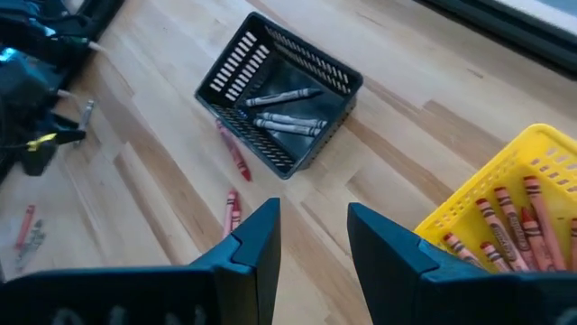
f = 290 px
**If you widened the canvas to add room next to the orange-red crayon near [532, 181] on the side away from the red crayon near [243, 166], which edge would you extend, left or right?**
right

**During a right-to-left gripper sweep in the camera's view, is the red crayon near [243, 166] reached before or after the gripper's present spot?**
after

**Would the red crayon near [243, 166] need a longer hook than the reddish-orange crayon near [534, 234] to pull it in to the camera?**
yes

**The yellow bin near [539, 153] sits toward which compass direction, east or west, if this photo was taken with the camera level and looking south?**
west

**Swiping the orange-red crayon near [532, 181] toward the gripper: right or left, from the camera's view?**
left

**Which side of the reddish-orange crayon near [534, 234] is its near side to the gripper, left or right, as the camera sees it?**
left

